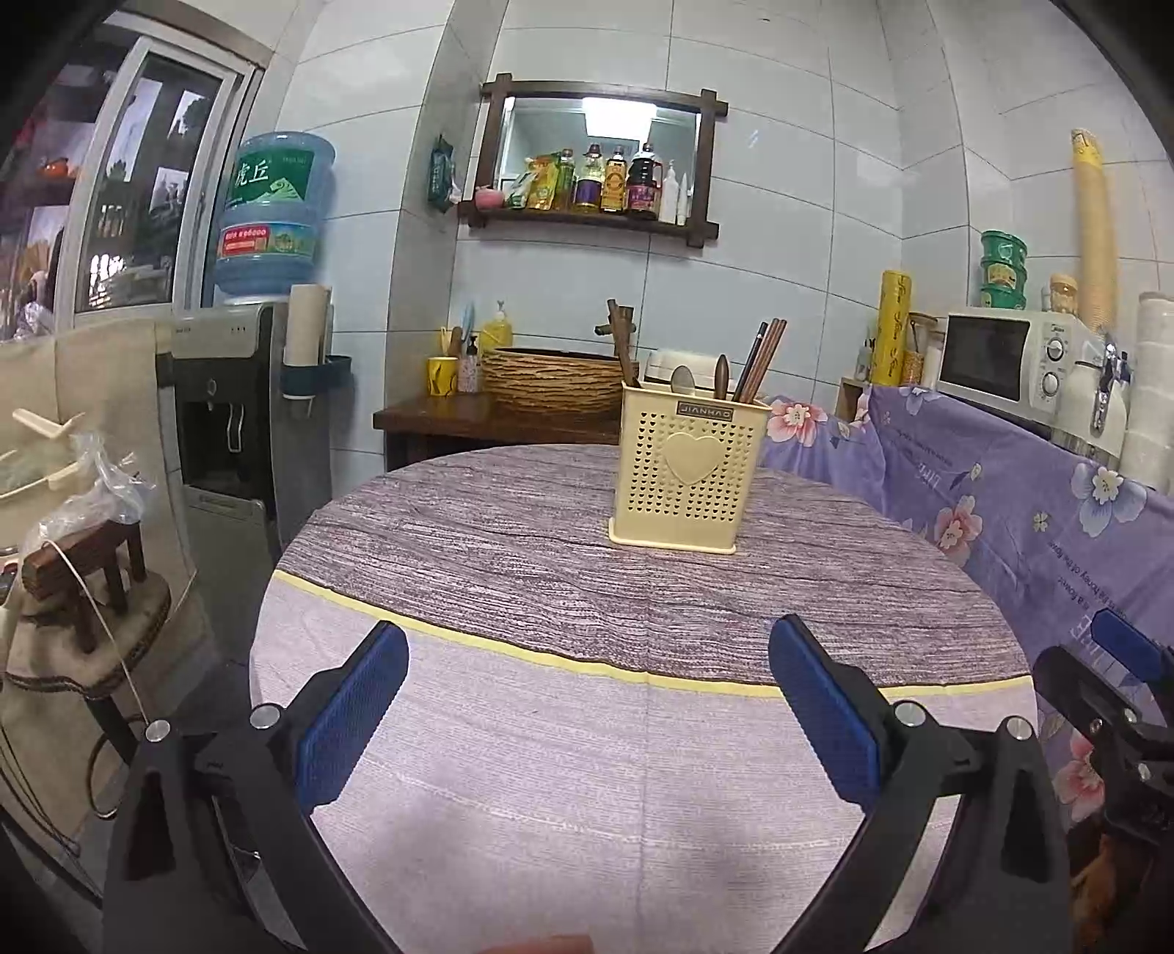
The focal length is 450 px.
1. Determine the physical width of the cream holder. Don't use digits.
Thirteen centimetres.
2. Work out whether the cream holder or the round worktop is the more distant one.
The cream holder.
